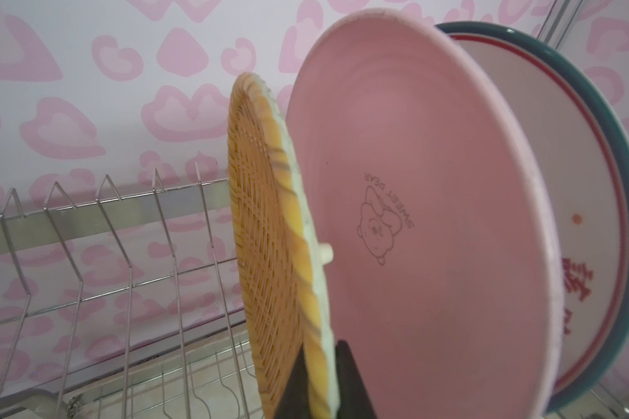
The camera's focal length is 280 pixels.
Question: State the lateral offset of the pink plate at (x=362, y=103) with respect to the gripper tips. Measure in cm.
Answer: Looks like 2.1 centimeters right.

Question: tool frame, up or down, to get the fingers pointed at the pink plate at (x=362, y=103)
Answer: You'd move up.

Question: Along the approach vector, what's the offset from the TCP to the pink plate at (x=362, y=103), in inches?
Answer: Estimated 3.0 inches.

